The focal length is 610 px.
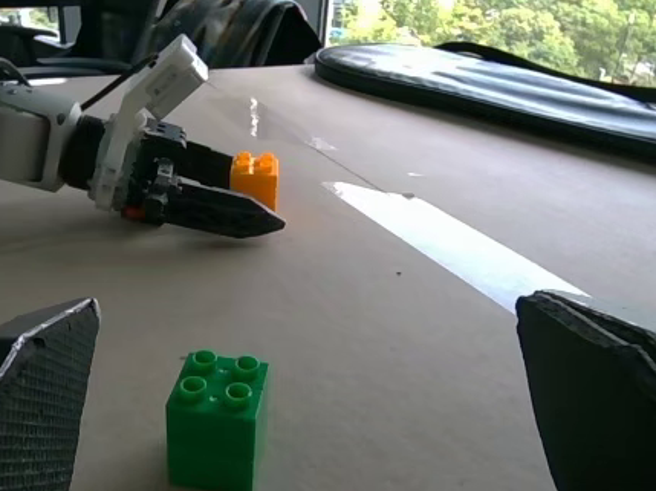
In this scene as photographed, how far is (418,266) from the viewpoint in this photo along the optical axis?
0.362 meters

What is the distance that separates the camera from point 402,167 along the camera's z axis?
50.7 centimetres

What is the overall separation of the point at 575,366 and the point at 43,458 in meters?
0.071

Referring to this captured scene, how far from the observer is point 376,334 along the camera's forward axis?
0.299m

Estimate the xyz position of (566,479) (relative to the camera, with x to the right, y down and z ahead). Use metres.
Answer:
(0.033, 0.032, 0.086)

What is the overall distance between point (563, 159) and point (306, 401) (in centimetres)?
40.2

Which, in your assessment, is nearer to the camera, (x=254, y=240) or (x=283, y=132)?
(x=254, y=240)

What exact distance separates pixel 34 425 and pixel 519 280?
31.7 cm

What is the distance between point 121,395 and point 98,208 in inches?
7.26

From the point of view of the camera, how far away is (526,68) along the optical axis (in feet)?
2.412

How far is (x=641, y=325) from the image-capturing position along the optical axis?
0.263 ft

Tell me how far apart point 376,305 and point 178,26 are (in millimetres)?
888

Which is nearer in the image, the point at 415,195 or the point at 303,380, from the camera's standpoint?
the point at 303,380

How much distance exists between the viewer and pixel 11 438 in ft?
0.214

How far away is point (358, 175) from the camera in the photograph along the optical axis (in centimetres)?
48.6

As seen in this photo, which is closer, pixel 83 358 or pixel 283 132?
pixel 83 358

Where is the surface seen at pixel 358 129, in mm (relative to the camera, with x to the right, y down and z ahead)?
(29, -115, 608)

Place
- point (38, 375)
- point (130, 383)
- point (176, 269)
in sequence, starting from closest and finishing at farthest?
point (38, 375) < point (130, 383) < point (176, 269)

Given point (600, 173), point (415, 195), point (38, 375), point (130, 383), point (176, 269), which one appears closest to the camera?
point (38, 375)

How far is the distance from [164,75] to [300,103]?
1.146ft

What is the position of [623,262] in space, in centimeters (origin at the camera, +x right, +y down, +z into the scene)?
(17.7, 1.0, 38.3)

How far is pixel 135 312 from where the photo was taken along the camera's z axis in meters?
0.297

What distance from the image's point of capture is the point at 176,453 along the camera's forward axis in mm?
206
